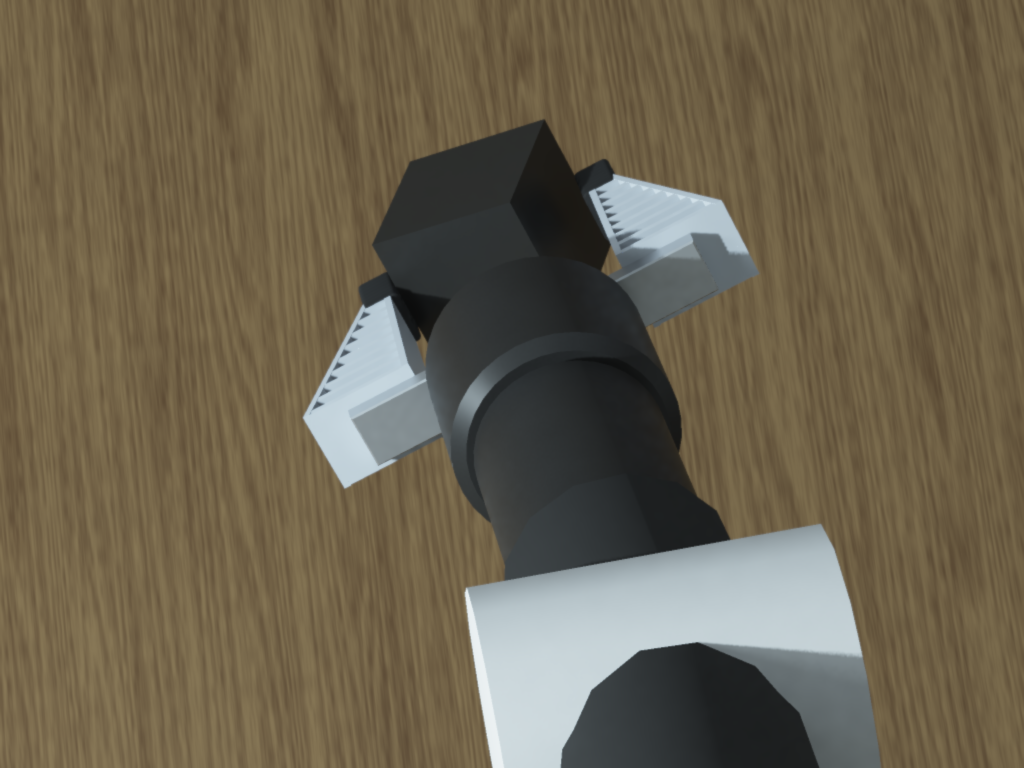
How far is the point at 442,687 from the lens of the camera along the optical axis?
2.24 metres

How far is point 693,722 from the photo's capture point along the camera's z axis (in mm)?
903

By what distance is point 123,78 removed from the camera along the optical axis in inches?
93.47

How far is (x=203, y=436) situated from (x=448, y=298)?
108.7 cm

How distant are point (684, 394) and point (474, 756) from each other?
23.8cm

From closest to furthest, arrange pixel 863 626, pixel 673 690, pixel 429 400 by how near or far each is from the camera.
pixel 673 690 < pixel 429 400 < pixel 863 626

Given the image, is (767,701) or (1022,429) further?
(1022,429)

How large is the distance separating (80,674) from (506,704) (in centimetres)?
133.2

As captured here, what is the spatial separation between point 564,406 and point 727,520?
1207 mm

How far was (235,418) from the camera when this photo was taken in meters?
2.30

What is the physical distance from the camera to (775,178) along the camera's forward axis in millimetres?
2346

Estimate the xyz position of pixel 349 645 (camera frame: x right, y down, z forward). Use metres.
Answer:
(-0.088, 0.142, 2.252)

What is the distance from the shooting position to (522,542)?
102.7cm

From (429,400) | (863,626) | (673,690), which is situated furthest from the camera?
(863,626)

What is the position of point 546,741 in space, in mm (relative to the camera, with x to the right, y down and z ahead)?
(8, 81, 937)

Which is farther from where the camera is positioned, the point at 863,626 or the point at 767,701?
the point at 863,626

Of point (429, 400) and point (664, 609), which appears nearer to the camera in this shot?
point (664, 609)

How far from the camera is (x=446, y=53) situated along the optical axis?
2.38 m

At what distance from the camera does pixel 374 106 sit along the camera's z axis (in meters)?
2.37

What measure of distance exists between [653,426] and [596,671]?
144 mm

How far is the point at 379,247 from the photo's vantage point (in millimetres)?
1216

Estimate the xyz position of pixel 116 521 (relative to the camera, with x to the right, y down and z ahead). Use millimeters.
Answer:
(-217, 76, 2279)

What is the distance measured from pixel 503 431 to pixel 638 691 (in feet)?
0.56
